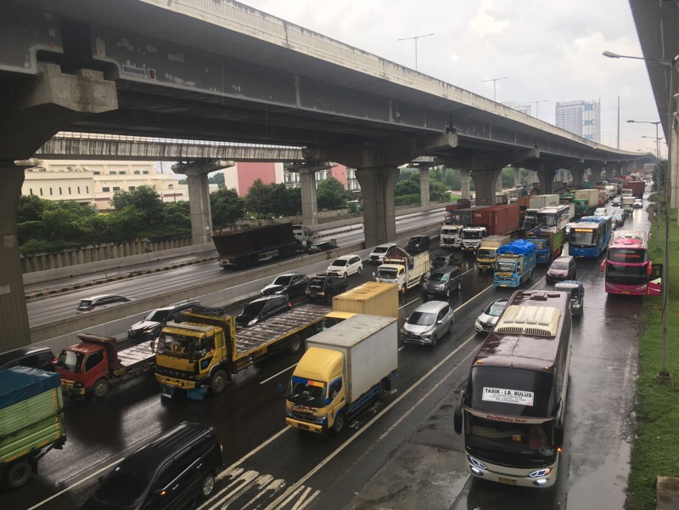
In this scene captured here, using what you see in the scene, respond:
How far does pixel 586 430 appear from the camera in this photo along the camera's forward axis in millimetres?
13797

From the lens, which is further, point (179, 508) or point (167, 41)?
point (167, 41)

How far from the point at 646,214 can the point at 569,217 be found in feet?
58.9

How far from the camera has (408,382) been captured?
18094 millimetres

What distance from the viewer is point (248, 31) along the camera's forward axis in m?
19.9

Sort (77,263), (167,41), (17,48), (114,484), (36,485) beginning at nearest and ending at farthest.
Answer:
(114,484) → (36,485) → (17,48) → (167,41) → (77,263)

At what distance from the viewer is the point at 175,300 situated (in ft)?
95.0

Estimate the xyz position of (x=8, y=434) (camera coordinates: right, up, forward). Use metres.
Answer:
(-8.08, -4.39, 12.31)

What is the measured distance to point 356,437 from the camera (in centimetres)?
1417

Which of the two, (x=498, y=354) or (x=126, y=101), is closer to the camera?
(x=498, y=354)

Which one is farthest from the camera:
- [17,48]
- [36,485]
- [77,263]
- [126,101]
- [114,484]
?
[77,263]

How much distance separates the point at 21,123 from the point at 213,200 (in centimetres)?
5444

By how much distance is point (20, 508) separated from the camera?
11.8 meters

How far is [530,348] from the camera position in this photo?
485 inches

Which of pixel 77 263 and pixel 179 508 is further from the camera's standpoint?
pixel 77 263

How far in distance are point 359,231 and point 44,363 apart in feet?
185

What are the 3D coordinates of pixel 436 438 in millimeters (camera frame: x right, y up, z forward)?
(2664, -5014, 13812)

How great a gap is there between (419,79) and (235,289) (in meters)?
18.5

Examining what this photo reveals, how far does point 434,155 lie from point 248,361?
209ft

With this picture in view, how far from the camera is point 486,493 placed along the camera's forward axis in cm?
1117

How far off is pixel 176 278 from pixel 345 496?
3359 cm

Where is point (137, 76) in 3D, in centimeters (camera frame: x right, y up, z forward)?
(-749, 664, 1872)

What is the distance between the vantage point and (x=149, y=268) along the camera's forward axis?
4778cm
